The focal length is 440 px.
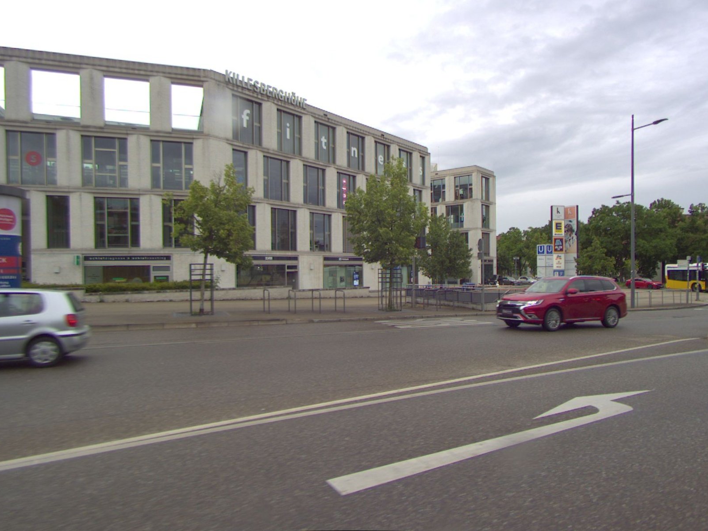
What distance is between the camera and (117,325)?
8.44m

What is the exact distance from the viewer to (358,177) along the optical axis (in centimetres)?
4342

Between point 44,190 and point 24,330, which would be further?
point 44,190

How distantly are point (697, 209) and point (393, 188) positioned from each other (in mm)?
82063

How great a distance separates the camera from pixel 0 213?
547 inches

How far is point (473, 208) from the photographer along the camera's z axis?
62.0 metres

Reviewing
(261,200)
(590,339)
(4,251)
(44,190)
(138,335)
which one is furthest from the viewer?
(261,200)

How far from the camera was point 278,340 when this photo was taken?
10.9 meters

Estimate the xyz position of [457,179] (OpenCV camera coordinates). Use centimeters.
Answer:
(1511, -1204, 6386)

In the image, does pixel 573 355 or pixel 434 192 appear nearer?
pixel 573 355

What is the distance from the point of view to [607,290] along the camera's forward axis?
47.3ft

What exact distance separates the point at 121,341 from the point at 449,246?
96.0 feet

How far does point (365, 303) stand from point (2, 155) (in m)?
25.2

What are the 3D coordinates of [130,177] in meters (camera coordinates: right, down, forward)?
(-15.25, -5.74, 29.71)

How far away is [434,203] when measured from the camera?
65.8 meters

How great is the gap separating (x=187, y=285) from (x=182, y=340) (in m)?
12.4

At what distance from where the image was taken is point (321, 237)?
1805 inches

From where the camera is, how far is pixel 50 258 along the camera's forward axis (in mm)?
28300

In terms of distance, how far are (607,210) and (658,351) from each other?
77553 mm

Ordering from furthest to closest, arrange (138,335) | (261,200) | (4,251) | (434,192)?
(434,192) > (261,200) > (4,251) > (138,335)

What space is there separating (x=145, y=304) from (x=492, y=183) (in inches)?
2288

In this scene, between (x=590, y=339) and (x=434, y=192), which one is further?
(x=434, y=192)

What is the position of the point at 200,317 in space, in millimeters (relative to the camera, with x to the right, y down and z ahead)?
(-5127, 1666, 14542)
